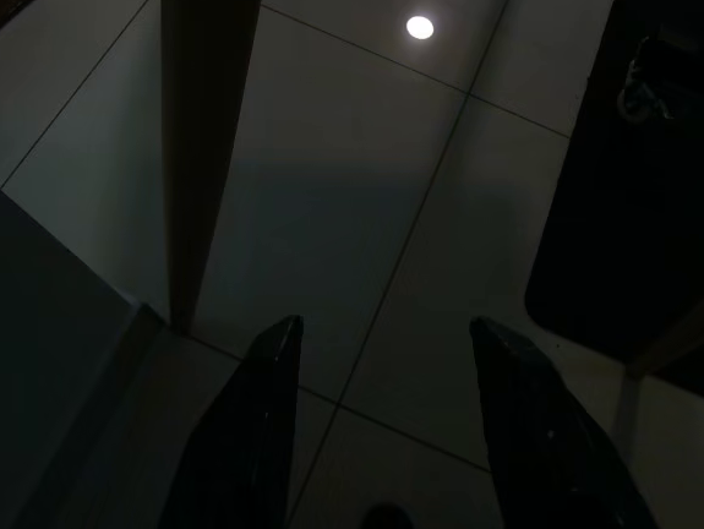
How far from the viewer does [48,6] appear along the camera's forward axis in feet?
2.836

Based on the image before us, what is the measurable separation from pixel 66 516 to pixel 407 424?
0.434 meters

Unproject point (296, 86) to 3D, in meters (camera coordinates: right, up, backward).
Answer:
(-0.094, 0.305, -0.863)

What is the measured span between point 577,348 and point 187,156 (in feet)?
2.161

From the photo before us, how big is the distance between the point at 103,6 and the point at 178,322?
60.2cm

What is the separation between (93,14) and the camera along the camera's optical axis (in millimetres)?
868

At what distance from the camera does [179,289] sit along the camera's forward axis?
54.9cm

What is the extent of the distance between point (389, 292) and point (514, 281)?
0.205 meters

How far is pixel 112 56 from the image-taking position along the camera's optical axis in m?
0.847

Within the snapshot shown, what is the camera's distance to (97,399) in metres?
0.595

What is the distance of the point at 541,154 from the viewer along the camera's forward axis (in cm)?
87.5

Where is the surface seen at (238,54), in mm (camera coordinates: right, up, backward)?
(-65, 121, -289)

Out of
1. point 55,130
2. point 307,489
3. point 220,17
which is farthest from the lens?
point 55,130

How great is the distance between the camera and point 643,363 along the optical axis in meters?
0.725

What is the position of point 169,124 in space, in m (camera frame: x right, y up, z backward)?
(-0.121, 0.093, -0.333)

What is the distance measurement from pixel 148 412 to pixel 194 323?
128 mm

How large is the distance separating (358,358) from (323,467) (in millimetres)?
154

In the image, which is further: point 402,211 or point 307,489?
point 402,211

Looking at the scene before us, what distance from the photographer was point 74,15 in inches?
34.03

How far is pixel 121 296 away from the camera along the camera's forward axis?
1.838 feet

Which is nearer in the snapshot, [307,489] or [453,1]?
[307,489]

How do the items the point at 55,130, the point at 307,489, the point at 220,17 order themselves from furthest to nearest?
the point at 55,130 > the point at 307,489 > the point at 220,17
